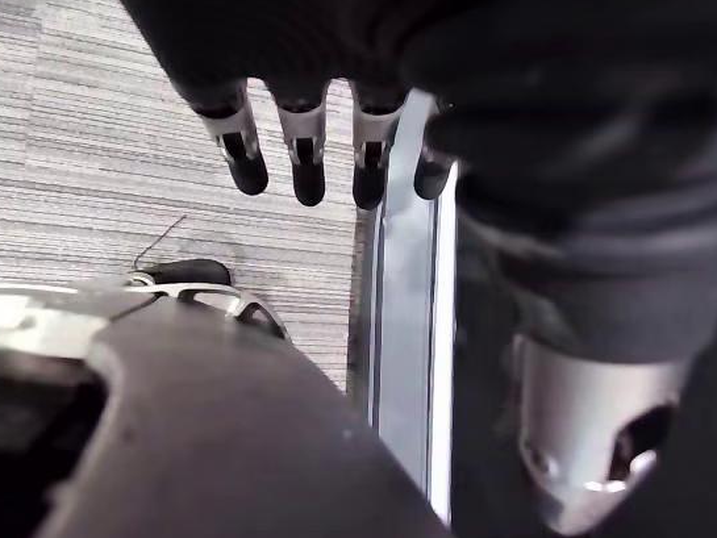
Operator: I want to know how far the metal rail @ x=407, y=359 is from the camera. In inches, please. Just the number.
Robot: 18.9
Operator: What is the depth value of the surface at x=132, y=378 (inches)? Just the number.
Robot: 4.3
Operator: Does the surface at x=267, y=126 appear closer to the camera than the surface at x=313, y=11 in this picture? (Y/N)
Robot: N.
